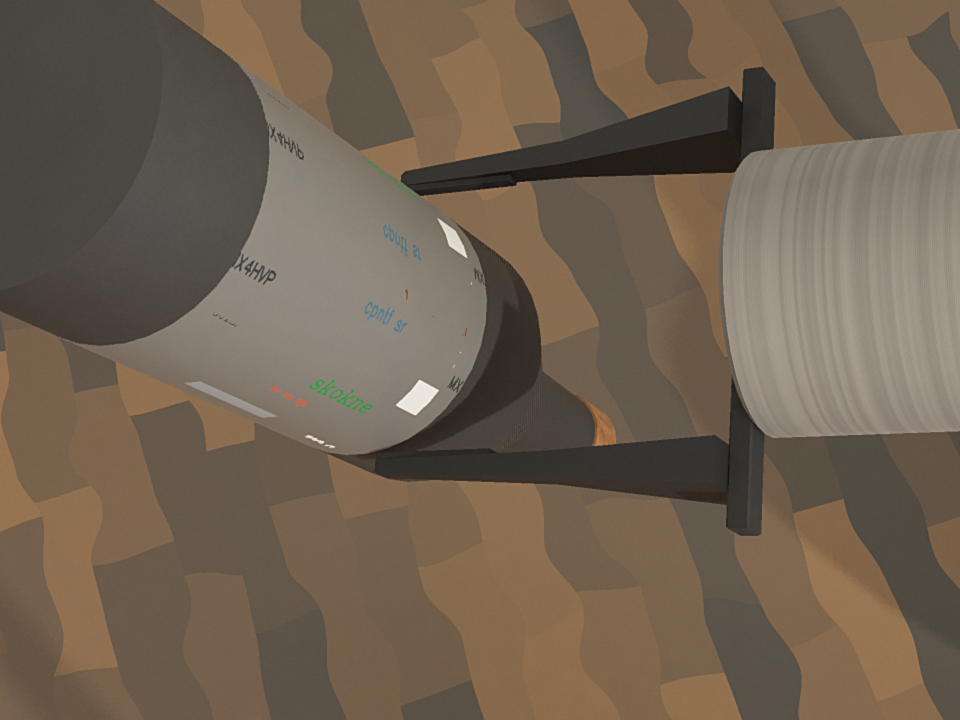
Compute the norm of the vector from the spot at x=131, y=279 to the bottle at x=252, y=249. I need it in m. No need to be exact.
0.03m
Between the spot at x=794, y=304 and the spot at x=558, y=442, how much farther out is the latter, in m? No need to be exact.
0.18m
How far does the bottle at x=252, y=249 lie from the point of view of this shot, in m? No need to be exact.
0.40m
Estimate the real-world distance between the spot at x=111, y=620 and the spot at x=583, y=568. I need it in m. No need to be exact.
0.19m
